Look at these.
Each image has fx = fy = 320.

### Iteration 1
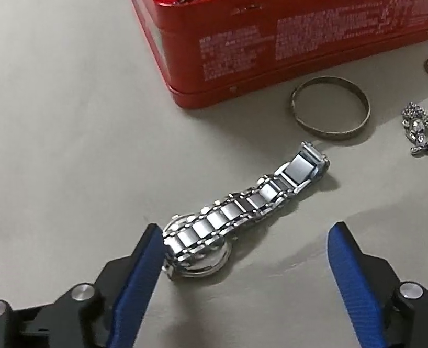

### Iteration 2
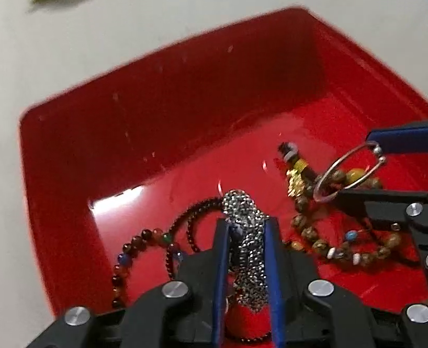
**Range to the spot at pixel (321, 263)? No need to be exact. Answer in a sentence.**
The spot at pixel (321, 263) sits about 0.20 metres away.

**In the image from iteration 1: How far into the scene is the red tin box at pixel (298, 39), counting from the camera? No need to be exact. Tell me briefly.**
Roughly 0.17 metres.

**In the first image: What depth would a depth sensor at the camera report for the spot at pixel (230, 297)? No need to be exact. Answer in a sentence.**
I'd estimate 0.13 metres.

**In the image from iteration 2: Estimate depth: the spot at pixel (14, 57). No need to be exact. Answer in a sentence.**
I'd estimate 0.36 metres.

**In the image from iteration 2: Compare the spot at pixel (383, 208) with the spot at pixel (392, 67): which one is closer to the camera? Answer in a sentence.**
The spot at pixel (383, 208) is nearer.

